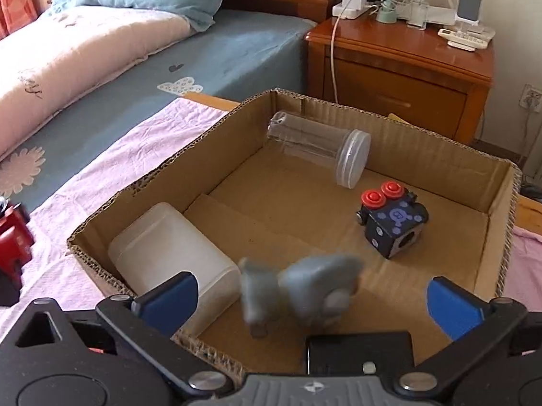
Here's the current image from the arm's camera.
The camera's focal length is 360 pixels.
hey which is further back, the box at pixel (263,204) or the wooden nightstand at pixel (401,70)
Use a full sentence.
Between the wooden nightstand at pixel (401,70) and the box at pixel (263,204), the one that lies farther from the camera is the wooden nightstand.
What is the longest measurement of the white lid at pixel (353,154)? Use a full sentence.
The span of the white lid at pixel (353,154) along its longest direction is 0.052 m.
